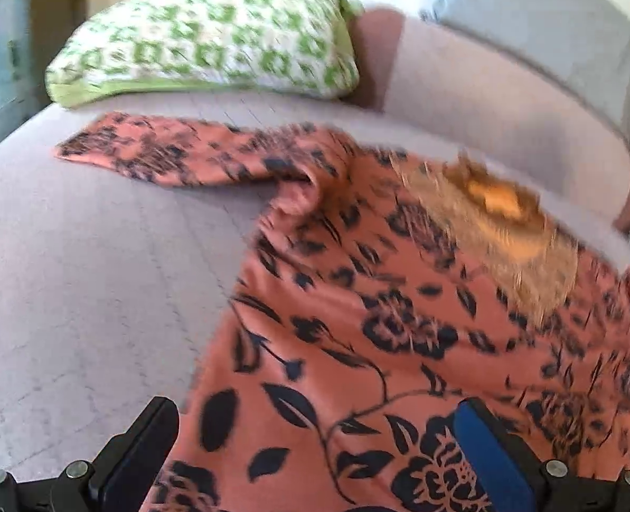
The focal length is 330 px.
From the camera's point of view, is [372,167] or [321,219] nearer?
[321,219]

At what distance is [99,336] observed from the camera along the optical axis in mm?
163

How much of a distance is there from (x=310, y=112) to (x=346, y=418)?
1.435ft

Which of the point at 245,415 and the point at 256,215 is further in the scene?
the point at 256,215

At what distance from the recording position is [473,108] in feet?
1.59

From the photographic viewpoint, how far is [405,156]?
1.241 ft

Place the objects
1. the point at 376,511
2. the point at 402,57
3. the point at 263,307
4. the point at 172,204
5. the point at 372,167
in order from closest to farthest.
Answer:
the point at 376,511, the point at 263,307, the point at 172,204, the point at 372,167, the point at 402,57

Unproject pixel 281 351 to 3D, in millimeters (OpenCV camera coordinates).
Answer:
(-18, 49, 162)

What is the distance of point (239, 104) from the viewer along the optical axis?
1.418 ft

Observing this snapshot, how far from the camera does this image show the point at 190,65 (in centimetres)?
39.2

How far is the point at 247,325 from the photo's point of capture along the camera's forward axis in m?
0.17

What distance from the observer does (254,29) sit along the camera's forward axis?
38.3 cm

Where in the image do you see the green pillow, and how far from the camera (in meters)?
(206, 49), 0.384 meters

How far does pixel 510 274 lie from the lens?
27.7 centimetres

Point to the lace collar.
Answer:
[501, 218]

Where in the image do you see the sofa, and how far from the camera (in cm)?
(53,281), 18.2 cm

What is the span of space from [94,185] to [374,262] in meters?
0.27

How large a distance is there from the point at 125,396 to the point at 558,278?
16.51 inches

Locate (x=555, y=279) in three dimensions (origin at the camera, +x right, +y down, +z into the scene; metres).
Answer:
(0.273, 0.016, 0.294)

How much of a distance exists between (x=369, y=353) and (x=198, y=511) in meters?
0.13
